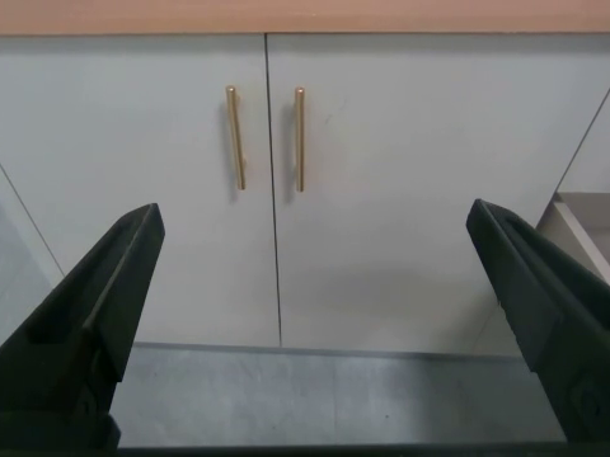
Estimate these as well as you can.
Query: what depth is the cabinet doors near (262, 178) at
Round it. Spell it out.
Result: fifty-eight centimetres
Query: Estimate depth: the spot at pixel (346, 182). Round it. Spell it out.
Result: fifty-eight centimetres
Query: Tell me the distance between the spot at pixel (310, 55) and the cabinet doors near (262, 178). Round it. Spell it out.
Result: eighteen centimetres
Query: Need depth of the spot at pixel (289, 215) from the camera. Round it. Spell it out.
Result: sixty-three centimetres
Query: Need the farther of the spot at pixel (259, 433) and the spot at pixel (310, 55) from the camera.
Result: the spot at pixel (259, 433)
